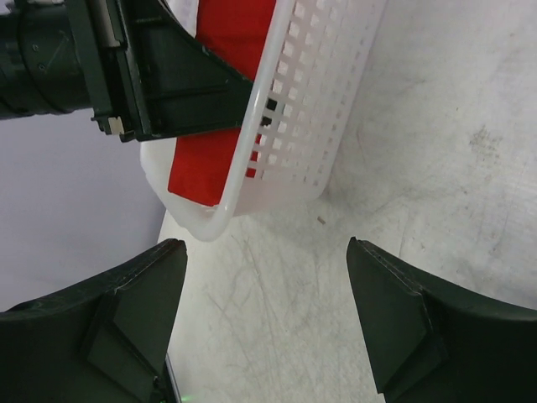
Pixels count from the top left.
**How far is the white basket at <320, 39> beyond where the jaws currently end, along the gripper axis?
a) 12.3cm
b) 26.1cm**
a)

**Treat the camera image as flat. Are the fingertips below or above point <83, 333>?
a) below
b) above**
b)

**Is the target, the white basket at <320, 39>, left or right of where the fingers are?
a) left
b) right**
b)

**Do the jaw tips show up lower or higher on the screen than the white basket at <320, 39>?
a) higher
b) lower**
b)

